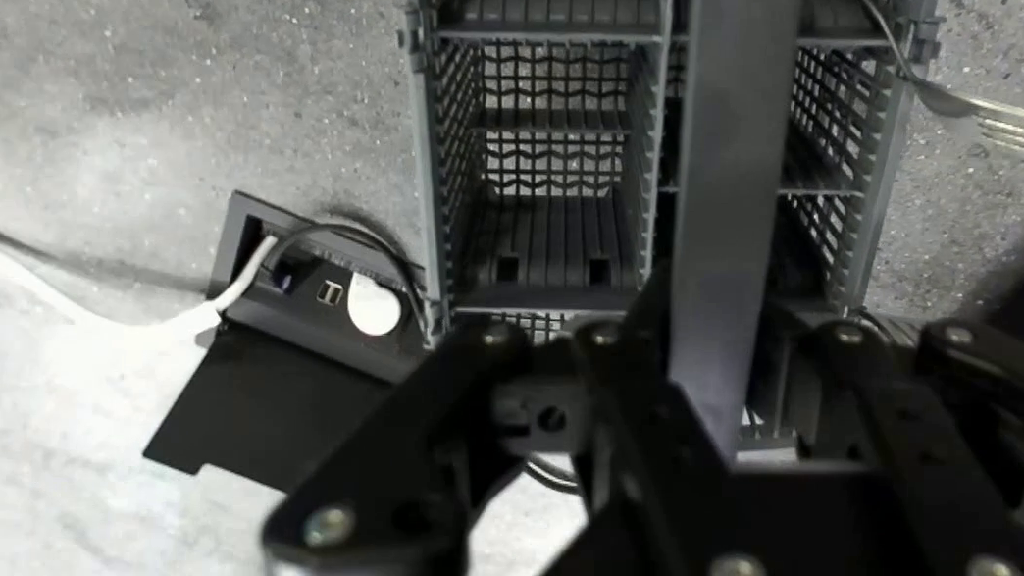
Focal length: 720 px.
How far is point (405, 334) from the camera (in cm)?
50.9
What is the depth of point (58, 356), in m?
0.535
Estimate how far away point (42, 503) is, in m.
0.611
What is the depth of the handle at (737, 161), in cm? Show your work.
Physical span ≈ 1.8 cm
Opposite edges: (681, 158), (781, 165)
Apparent span = √((781 - 681)² + (165 - 158)²) = 100 px
Depth = focal length × physical span / apparent span = 720 × 1.8 / 100 = 13.0 cm
